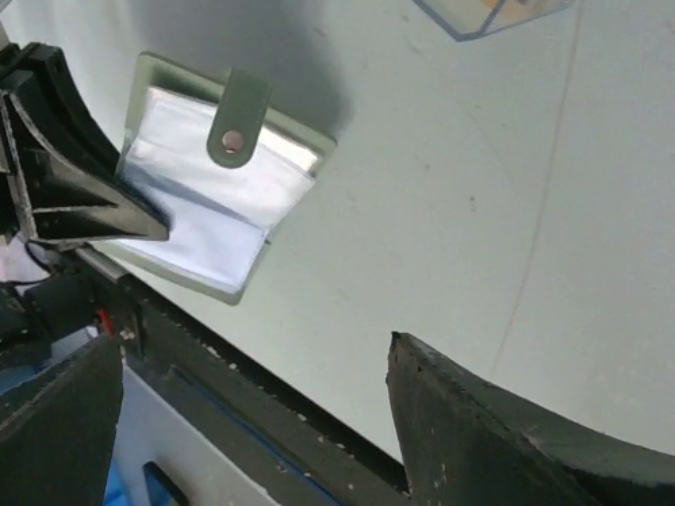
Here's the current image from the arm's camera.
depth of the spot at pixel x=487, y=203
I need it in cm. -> Somewhere near 26.3 centimeters.
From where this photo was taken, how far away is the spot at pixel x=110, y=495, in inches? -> Estimated at 31.7 inches.
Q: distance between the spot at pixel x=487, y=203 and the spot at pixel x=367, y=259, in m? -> Estimated: 0.080 meters.
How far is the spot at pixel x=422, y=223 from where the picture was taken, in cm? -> Its depth is about 28.9 centimeters.
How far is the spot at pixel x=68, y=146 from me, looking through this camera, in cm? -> That's 30.2 centimeters.
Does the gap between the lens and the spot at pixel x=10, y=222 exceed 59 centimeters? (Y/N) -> N
